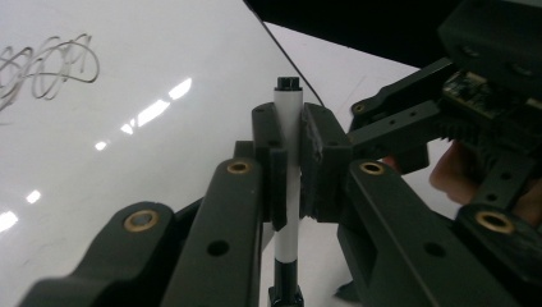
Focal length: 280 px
In camera coordinates, the surface at x=38, y=67 has a depth of 16 cm.
The camera is separated from the surface at x=18, y=60 by 16 cm.
From the viewpoint of this photo, the surface at x=368, y=198 is 7 cm away.
Compared with the surface at x=15, y=24, the surface at x=212, y=83 is farther from the lens by 6 cm.
In camera coordinates, the surface at x=160, y=117 has a depth of 19 cm.
Relative to the camera, the surface at x=18, y=105 sits at a depth of 15 cm.
